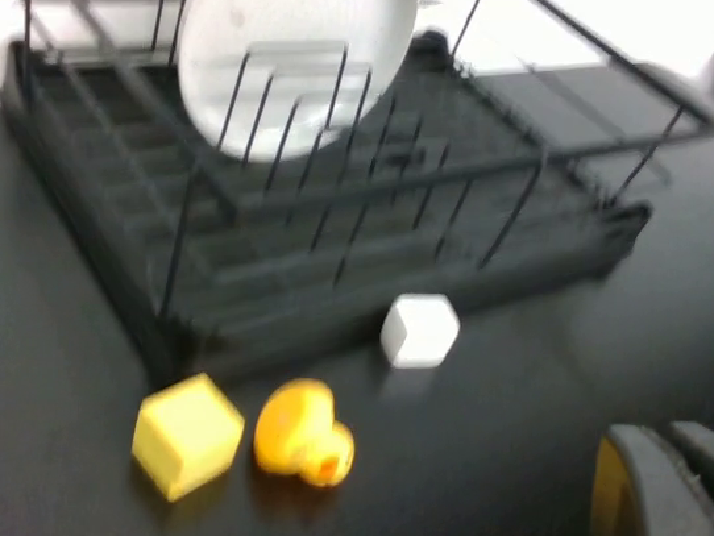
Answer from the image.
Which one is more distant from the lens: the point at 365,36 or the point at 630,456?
The point at 365,36.
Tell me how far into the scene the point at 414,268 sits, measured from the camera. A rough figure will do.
0.57 meters.
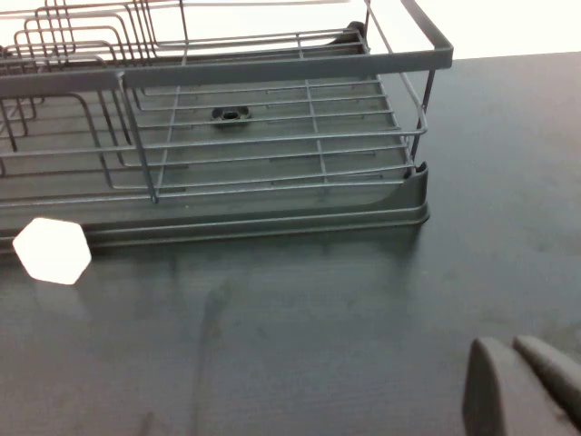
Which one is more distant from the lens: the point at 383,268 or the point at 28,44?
The point at 28,44.
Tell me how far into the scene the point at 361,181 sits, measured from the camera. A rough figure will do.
0.44 meters.
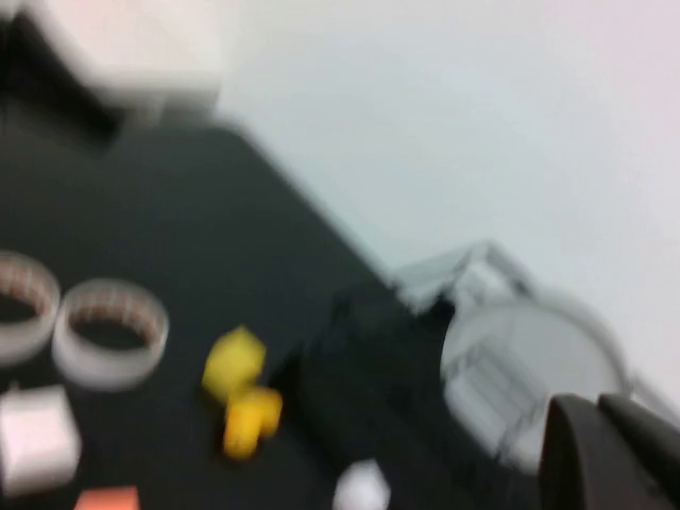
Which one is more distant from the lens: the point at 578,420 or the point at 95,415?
The point at 95,415.
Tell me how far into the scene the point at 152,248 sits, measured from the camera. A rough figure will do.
0.67 meters.
